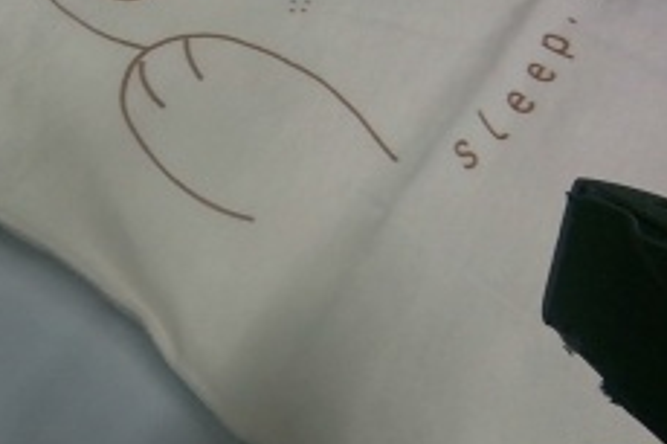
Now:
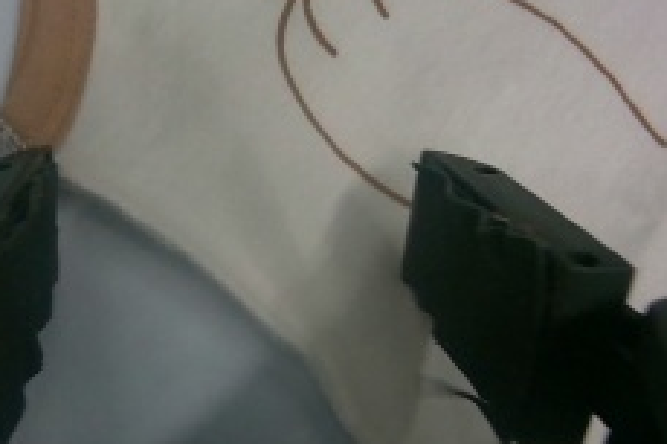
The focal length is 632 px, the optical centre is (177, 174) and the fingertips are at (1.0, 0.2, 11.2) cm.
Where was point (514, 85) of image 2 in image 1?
[291, 123]
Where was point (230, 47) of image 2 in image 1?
[84, 104]
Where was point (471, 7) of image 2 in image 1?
[261, 70]
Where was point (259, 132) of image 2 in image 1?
[107, 163]
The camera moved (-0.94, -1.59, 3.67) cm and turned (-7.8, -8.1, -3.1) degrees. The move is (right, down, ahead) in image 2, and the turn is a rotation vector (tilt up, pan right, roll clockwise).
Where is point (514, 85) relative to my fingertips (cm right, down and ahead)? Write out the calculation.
Same point in image 1: (291, 123)
Lens distortion: small
Without the rotation = (291, 123) rotated by (7.8, 8.1, 3.1) degrees = (395, 40)
Parallax in x = 395 − 514 = -119 px
Pixels from centre = 395 − 177 = 218 px
Depth = (focal length × move right − pixels from centre × move ahead) ÷ parallax = (632 × (-0.94) − 218 × 3.67) ÷ (-119) = (-594.08 − 800.06) ÷ (-119) = -1394.14 ÷ (-119) = 11.7 cm
Right of the camera = (x − centre x) × depth ÷ focal length = (514 − 177) × 11.7 ÷ 632 = 6.2 cm
Down from the camera = (y − centre y) × depth ÷ focal length = (85 − 174) × 11.7 ÷ 632 = -1.6 cm
Offset = (right, down, depth) − fingertips = (6.2, -1.6, 11.7) − (1.0, 0.2, 11.2) = (5.2, -1.8, 0.5) cm
Between the fingers? no
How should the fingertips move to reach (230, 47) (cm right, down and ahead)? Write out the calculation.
Same point in image 1: (84, 104)
Lens distortion: small
Without the rotation = (84, 104) rotated by (7.8, 8.1, 3.1) degrees = (179, 14)
Parallax in x = 179 − 230 = -51 px
Pixels from centre = 179 − 177 = 2 px
Depth = (focal length × move right − pixels from centre × move ahead) ÷ parallax = (632 × (-0.94) − 2 × 3.67) ÷ (-51) = (-594.08 − 7.34) ÷ (-51) = -601.42 ÷ (-51) = 11.8 cm
Right of the camera = (x − centre x) × depth ÷ focal length = (230 − 177) × 11.8 ÷ 632 = 1.0 cm
Down from the camera = (y − centre y) × depth ÷ focal length = (47 − 174) × 11.8 ÷ 632 = -2.4 cm
Offset = (right, down, depth) − fingertips = (1.0, -2.4, 11.8) − (1.0, 0.2, 11.2) = (0.0, -2.6, 0.6) cm
Between the fingers? no
